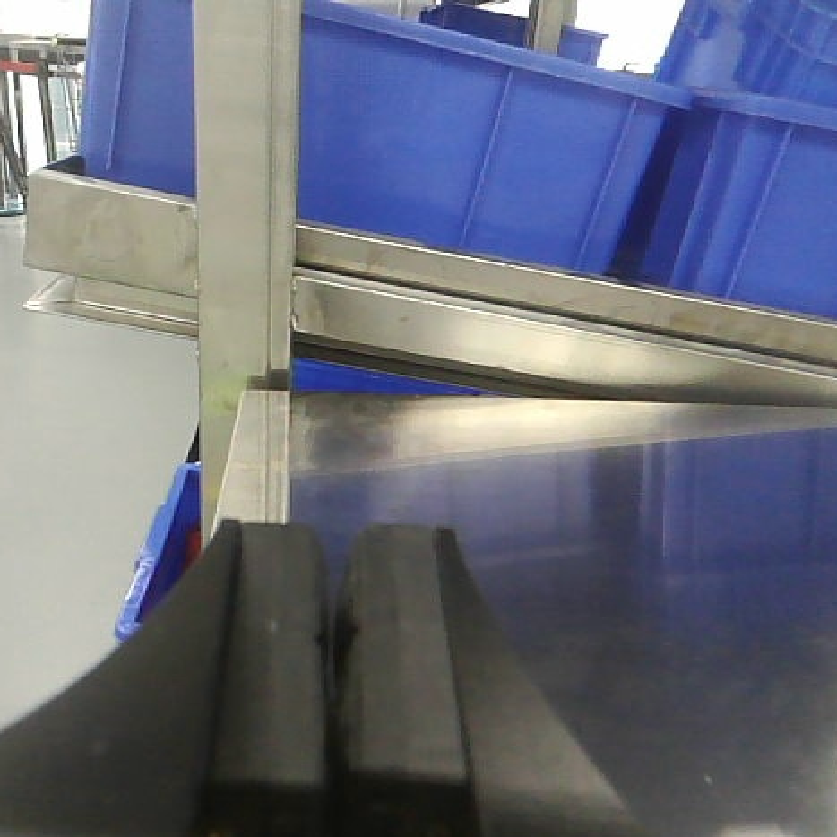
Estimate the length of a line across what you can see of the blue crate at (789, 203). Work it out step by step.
Physical size ~ 14.5 cm
Opposite edges: (770, 304), (808, 103)
Apparent size = sqrt((808 - 770)**2 + (304 - 103)**2) = 205 px
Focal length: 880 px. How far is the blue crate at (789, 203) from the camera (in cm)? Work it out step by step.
Depth = focal length * physical size / apparent size = 880 * 14.5 / 205 = 62.2 cm
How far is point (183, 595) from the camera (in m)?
0.098
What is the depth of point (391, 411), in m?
0.554
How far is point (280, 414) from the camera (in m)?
0.538
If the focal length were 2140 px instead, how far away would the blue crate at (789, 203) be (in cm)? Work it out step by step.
Depth = focal length * physical size / apparent size = 2140 * 14.5 / 205 = 151.4 cm
